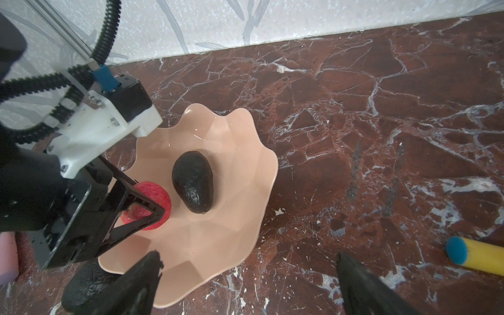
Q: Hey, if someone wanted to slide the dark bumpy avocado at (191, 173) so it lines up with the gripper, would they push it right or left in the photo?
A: right
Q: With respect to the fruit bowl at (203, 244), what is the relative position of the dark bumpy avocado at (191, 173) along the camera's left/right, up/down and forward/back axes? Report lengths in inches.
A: 0.8 left, 3.5 up, 0.5 forward
